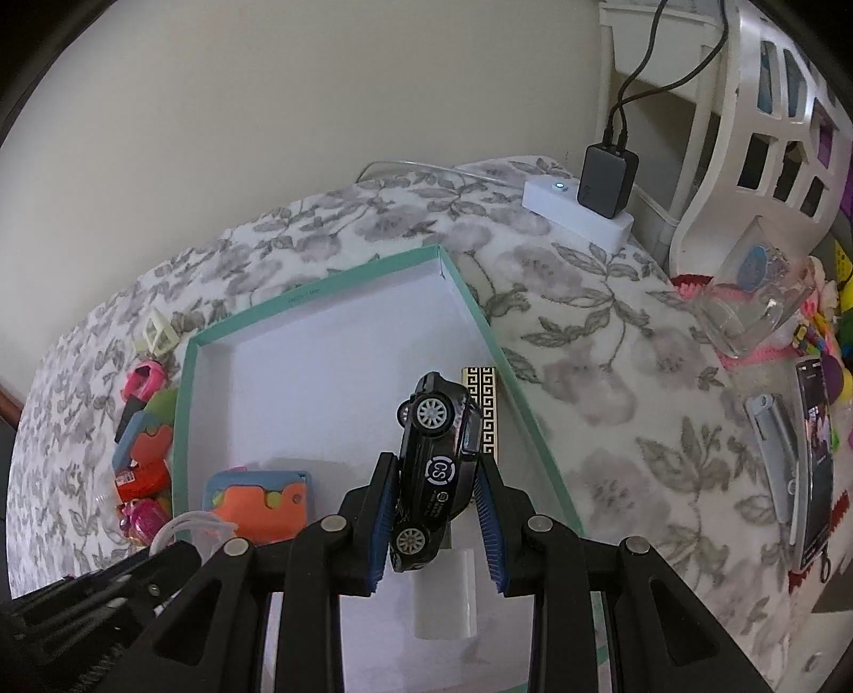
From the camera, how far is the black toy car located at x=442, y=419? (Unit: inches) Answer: About 4.2 in
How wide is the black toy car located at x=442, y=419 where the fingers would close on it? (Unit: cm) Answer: About 2.5 cm
